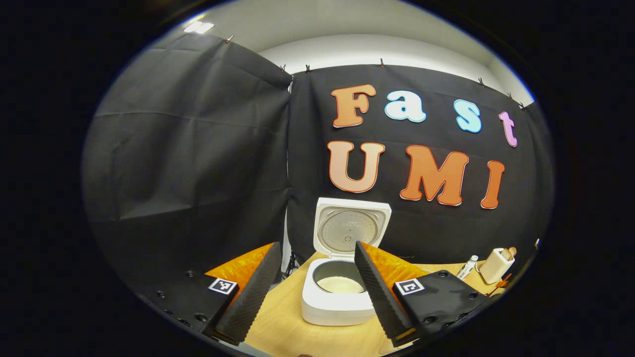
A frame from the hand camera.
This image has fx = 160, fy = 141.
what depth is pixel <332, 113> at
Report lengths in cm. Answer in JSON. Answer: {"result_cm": 89.5}
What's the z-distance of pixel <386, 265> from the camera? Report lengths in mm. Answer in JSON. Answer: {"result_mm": 97}
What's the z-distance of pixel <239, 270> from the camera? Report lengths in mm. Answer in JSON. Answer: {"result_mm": 86}
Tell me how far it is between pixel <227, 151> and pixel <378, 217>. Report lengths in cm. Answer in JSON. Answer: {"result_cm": 66.6}
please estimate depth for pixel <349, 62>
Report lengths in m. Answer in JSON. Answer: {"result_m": 0.839}
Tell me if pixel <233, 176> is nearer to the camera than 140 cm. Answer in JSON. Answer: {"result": true}
